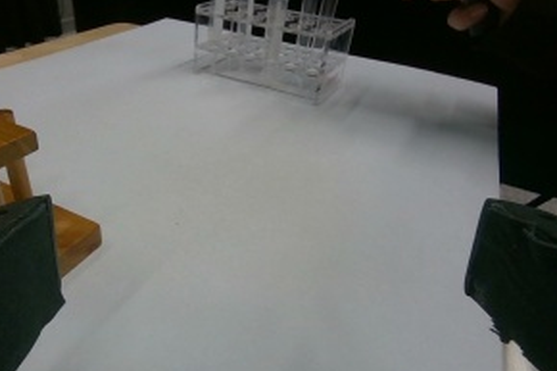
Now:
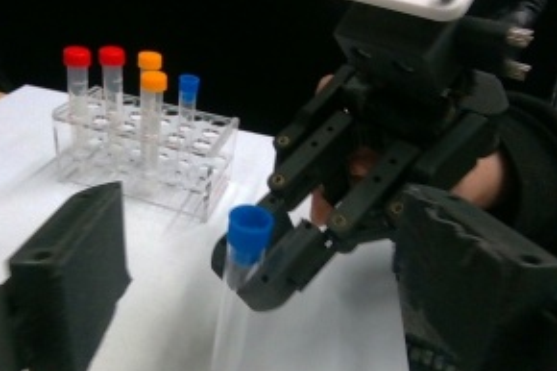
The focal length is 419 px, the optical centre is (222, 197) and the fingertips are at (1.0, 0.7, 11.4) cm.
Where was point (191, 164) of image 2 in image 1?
[309, 49]
